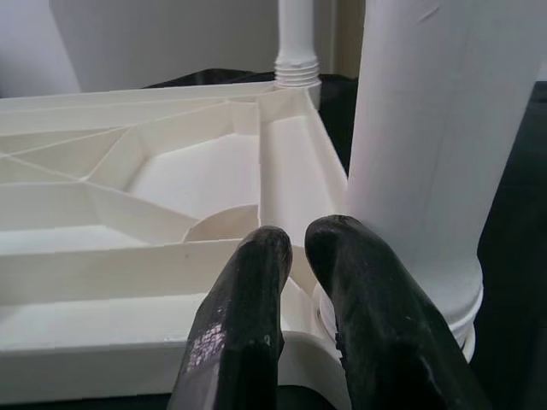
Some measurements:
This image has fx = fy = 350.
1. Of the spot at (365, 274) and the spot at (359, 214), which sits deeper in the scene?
spot at (359, 214)
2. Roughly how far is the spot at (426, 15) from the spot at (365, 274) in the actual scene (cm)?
5.1
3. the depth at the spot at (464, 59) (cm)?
6.6
